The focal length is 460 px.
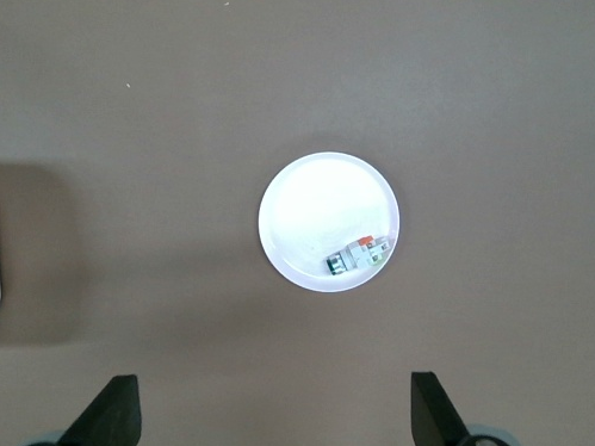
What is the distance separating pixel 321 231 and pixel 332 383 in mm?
216

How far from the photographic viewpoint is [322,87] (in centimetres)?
60.1

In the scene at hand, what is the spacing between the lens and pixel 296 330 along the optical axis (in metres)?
0.642

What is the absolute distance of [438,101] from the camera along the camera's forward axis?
59.9cm

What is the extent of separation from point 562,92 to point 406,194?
0.244m

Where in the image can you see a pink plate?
[309,212]

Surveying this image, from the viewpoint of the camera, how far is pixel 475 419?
651mm

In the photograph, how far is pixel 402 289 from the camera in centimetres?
63.1

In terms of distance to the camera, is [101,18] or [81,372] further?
[81,372]

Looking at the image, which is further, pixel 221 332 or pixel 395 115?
pixel 221 332

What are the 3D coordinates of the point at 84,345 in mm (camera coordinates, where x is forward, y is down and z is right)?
(654, 172, -300)

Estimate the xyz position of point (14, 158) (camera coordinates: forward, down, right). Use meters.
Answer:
(0.625, -0.088, -0.382)

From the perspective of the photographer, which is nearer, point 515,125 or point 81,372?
point 515,125

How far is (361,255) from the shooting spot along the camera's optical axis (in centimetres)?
59.4

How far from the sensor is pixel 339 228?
2.030 feet

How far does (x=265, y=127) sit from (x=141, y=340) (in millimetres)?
343

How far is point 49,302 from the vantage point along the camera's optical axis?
0.648 metres

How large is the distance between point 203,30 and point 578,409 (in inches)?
28.90
